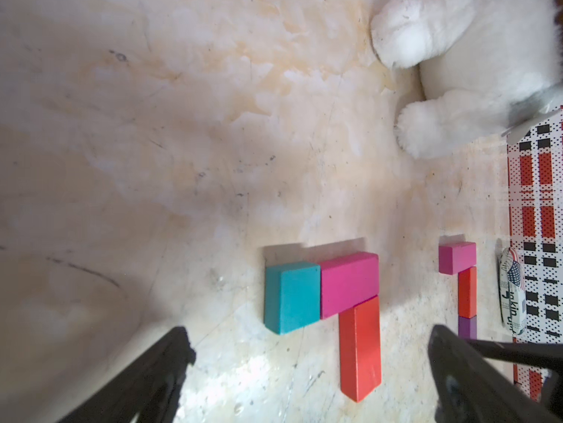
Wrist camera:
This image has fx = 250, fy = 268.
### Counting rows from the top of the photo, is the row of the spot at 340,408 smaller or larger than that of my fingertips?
The row number is larger for the spot at 340,408.

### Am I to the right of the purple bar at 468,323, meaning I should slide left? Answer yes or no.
No

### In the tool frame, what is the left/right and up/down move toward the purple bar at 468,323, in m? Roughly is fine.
It's 0.21 metres right and 0.19 metres down in the gripper's frame.

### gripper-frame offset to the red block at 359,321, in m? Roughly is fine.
The hand-frame displacement from the fingertips to the red block at 359,321 is 0.04 metres right, 0.06 metres down and 0.05 metres forward.

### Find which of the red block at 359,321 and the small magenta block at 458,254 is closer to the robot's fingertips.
Should be the red block.

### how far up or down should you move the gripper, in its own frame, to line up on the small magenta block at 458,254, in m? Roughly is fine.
You'd move 0.10 metres down.

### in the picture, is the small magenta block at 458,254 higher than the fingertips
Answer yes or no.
Yes.

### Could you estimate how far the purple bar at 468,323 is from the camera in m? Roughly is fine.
Roughly 0.32 metres.

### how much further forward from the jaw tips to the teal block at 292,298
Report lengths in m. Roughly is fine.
Around 0.03 metres to go.

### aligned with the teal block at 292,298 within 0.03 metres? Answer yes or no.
Yes

